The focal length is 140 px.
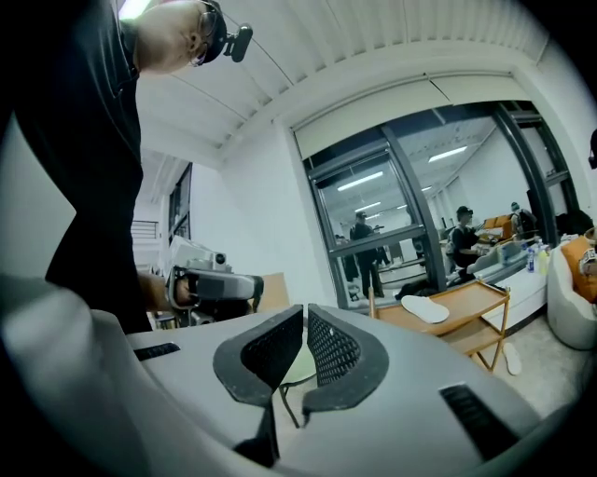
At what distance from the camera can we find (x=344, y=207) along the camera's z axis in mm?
1322

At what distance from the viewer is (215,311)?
0.149 meters

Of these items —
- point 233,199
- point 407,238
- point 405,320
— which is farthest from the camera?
point 233,199

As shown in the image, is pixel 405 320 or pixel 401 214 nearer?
pixel 405 320

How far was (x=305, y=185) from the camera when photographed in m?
1.303

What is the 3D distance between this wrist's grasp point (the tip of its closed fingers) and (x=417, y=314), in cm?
74.8

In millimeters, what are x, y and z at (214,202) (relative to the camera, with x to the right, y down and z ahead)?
(-1351, -533, 1877)

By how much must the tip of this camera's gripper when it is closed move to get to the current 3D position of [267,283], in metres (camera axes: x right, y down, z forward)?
(-0.344, 0.384, 1.181)

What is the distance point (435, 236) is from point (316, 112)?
5.543ft

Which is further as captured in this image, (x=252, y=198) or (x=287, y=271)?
(x=252, y=198)

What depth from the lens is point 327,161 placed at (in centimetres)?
131.3

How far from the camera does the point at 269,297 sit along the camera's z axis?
126.8 cm

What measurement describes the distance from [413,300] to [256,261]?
4.350 ft

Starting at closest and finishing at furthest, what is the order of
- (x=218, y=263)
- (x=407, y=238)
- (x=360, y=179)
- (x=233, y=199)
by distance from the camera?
1. (x=218, y=263)
2. (x=407, y=238)
3. (x=360, y=179)
4. (x=233, y=199)

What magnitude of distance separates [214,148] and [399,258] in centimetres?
276.4

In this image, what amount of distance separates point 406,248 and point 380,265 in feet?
1.033

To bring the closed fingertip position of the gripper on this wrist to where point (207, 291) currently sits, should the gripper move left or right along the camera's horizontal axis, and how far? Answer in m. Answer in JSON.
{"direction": "left", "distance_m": 0.099}

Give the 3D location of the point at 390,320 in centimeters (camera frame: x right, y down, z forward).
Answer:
(43.1, 41.1, 58.3)

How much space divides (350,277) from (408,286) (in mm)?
612

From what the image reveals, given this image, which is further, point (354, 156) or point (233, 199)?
point (233, 199)

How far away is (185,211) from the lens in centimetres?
312.3

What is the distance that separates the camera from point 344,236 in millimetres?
1313

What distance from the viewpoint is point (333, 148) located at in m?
1.271

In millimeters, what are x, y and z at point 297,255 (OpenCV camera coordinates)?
(-57, 146, 1151)

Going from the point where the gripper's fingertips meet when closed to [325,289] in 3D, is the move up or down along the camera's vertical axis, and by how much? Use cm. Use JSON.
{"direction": "down", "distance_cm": 35.3}

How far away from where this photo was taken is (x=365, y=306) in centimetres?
130.5

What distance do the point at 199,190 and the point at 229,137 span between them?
1215mm
